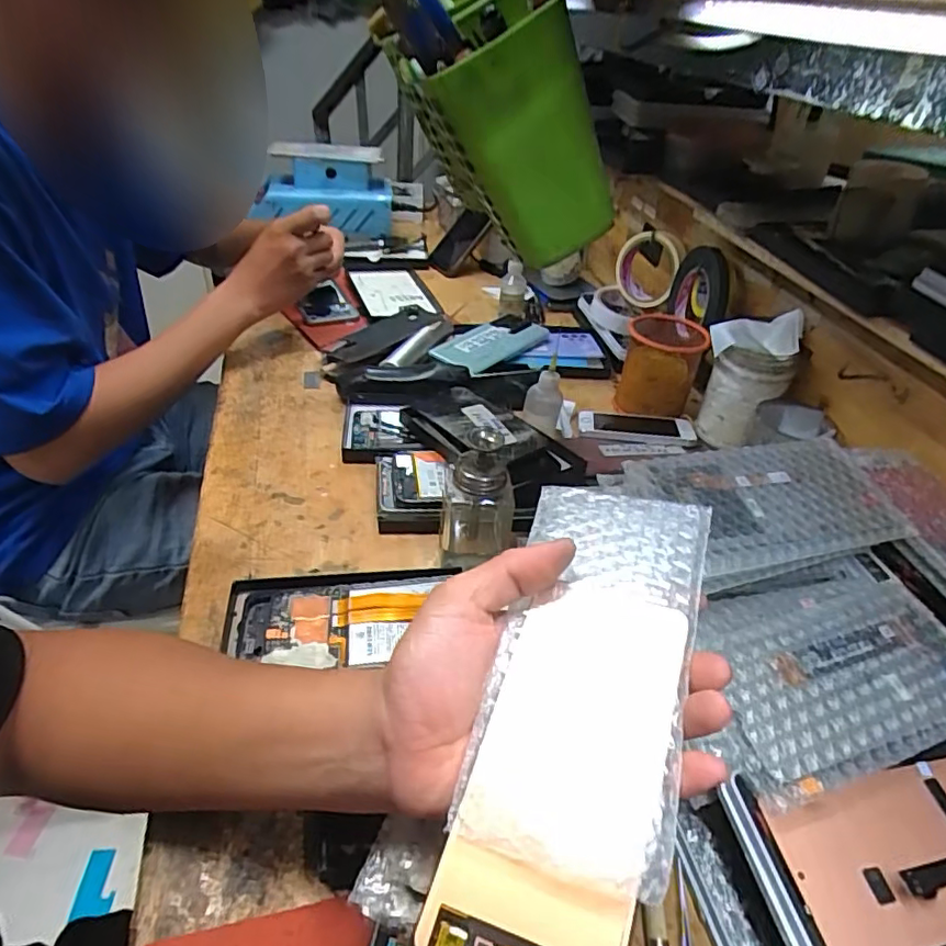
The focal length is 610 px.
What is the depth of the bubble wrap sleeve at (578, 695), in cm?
27.4
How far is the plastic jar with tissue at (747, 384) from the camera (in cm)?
62.9
